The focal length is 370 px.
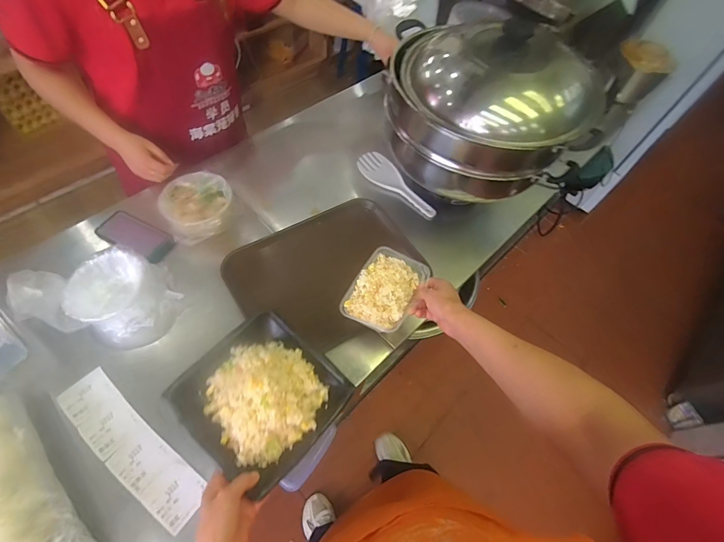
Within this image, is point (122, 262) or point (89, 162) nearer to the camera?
point (122, 262)

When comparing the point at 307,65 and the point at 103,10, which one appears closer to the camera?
the point at 103,10

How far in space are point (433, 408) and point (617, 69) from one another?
122.7 centimetres

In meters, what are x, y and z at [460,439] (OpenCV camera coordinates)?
(0.356, 0.615, 1.356)

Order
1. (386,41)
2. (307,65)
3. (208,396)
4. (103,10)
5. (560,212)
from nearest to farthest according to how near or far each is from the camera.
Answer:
1. (208,396)
2. (103,10)
3. (386,41)
4. (560,212)
5. (307,65)

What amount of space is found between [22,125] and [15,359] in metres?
1.80

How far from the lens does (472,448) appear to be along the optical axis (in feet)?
4.40

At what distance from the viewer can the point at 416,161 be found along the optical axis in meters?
0.79

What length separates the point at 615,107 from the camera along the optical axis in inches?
45.79

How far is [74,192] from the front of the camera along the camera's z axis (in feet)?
5.94

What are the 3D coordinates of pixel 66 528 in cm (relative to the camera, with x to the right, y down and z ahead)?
(-41.4, 36.1, 52.3)

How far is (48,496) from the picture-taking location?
538mm

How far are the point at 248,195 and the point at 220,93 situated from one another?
29.0 cm

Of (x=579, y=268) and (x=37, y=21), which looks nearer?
(x=37, y=21)

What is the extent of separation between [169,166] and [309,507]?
1.11m

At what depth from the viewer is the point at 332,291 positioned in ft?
3.04

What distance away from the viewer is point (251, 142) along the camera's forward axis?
1.08m

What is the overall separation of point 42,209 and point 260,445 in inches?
76.71

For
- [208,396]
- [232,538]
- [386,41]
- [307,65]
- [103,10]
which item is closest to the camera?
[232,538]

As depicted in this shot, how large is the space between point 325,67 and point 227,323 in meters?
2.12

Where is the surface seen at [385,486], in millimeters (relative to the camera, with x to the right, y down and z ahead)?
(49, 454, 785)

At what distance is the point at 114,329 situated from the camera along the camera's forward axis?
0.70 meters

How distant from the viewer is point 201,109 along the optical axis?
879mm
